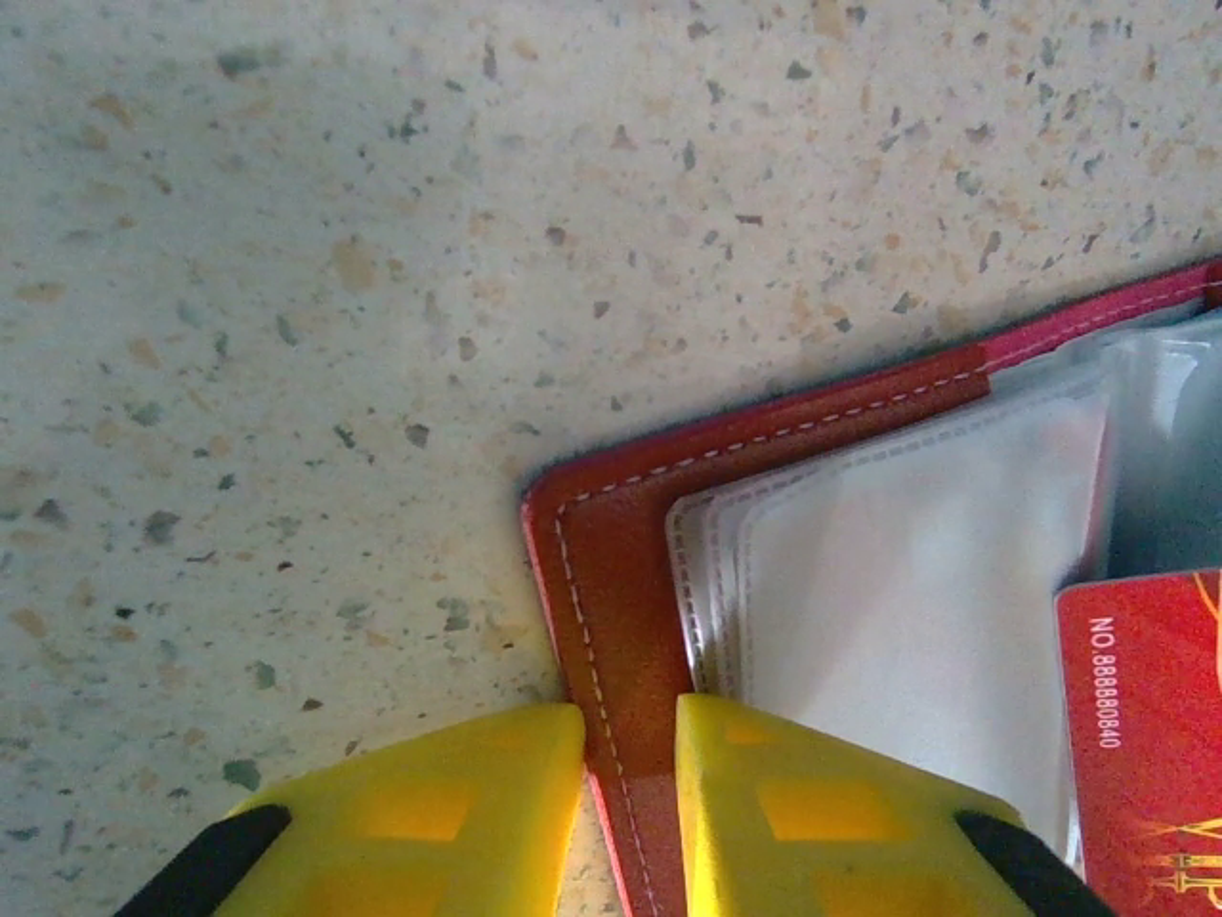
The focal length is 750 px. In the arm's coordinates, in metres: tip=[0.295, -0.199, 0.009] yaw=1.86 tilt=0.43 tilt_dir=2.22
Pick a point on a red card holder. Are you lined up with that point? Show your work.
Red card holder: at (596, 511)
Going straight down, the gripper lands at: (621, 730)
Gap right in the picture ≈ -0.004 m
Gap up in the picture ≈ 0.032 m
Picture right, in the arm's axes = (cos(yaw), sin(yaw)) = (cos(1.86), sin(1.86)) = (-0.285, 0.958)
Picture up, in the arm's axes = (-sin(yaw), cos(yaw)) = (-0.958, -0.285)
Move = gap right × picture right + gap up × picture up = -0.004 × (-0.285, 0.958) + 0.032 × (-0.958, -0.285) = (-0.030, -0.013) m
New position = tip + move = (0.295, -0.199) + (-0.030, -0.013) = (0.265, -0.212) m
Length of the move = √((-0.030)² + (-0.013)²) = 0.033 m
Lined up (within 0.02 m)? 0.033 ≥ 0.02, so no
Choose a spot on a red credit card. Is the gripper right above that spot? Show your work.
Red credit card: at (1138, 639)
Going straight down, the gripper lands at: (621, 730)
Gap right in the picture ≈ 0.071 m
Gap up in the picture ≈ 0.004 m
Picture right, in the arm's axes = (cos(yaw), sin(yaw)) = (cos(1.86), sin(1.86)) = (-0.285, 0.958)
Picture up, in the arm's axes = (-sin(yaw), cos(yaw)) = (-0.958, -0.285)
Move = gap right × picture right + gap up × picture up = 0.071 × (-0.285, 0.958) + 0.004 × (-0.958, -0.285) = (-0.024, 0.067) m
New position = tip + move = (0.295, -0.199) + (-0.024, 0.067) = (0.271, -0.132) m
Length of the move = √((-0.024)² + 0.067²) = 0.071 m
Lined up (within 0.02 m)? 0.071 ≥ 0.02, so no
